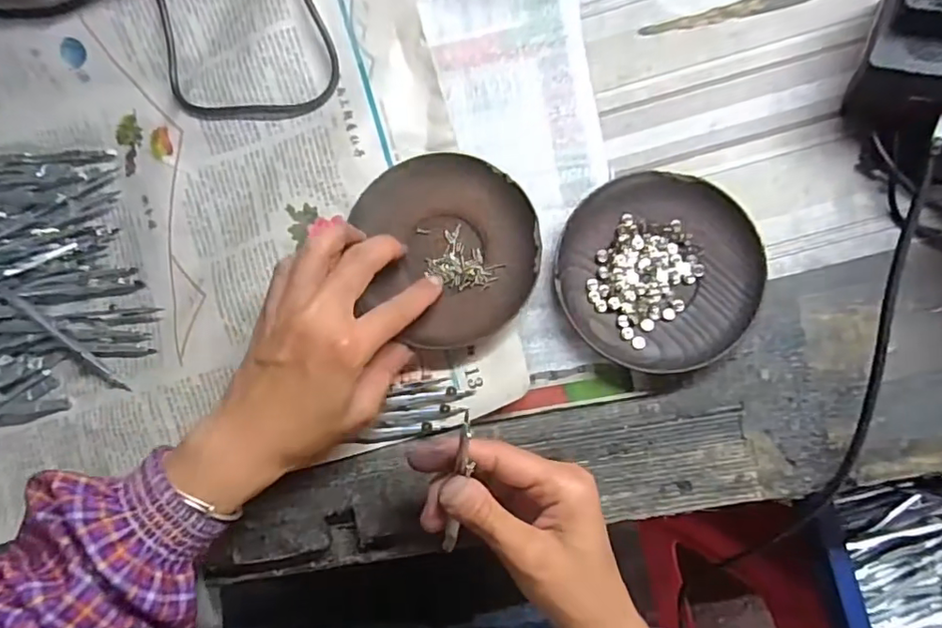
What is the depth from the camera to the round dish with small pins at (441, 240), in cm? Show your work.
Edge pixels: (444, 153), (444, 353)
Physical size across the view ~ 12.3 cm
Size in the image = 353 - 153 = 200 px
Focal length ~ 580 px
Depth = focal length * physical size / size in the image = 580 * 12.3 / 200 = 35.7 cm
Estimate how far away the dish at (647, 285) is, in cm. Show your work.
Edge pixels: (552, 273), (767, 273)
Physical size across the view ~ 12.8 cm
Size in the image = 767 - 552 = 215 px
Depth = focal length * physical size / size in the image = 580 * 12.8 / 215 = 34.5 cm
